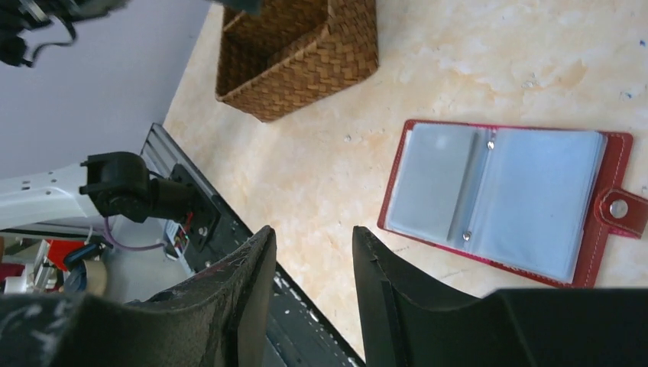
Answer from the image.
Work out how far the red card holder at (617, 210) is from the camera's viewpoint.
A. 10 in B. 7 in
B
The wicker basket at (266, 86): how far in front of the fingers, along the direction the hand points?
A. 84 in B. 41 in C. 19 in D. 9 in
D
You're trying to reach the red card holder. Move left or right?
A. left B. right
B
